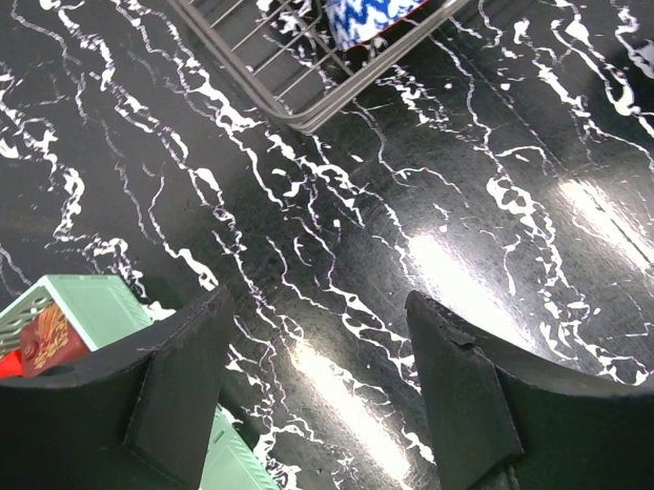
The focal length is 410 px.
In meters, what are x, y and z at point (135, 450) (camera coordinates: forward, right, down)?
(0.071, -0.033, 0.036)

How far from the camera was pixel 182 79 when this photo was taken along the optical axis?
0.374 metres

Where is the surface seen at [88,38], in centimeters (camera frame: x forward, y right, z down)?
(38.4, -22.6, -19.6)

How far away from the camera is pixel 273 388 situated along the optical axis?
346 millimetres

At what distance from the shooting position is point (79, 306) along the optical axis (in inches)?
11.07

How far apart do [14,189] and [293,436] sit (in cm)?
33.9

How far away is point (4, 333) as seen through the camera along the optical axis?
11.64 inches

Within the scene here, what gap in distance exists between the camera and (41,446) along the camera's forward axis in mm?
52

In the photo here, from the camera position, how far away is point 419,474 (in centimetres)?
33.3

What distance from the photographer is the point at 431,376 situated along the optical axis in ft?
0.395

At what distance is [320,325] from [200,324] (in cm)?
24.6

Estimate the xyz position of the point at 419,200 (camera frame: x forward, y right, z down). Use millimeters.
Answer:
(352, 79, -38)

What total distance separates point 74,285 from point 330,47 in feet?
0.944

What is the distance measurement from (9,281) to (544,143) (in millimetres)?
490

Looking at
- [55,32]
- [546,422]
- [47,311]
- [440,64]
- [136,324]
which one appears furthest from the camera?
[55,32]

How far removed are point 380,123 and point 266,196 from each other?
0.387ft

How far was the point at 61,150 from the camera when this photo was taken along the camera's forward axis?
0.376m

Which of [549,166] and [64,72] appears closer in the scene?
[549,166]

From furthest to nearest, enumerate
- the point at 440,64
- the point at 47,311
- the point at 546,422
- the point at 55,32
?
the point at 55,32, the point at 440,64, the point at 47,311, the point at 546,422

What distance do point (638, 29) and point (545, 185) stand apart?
6.28 inches

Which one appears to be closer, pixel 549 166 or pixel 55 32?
pixel 549 166

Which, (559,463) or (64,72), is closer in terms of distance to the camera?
(559,463)

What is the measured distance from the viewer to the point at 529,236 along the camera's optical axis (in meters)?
0.343
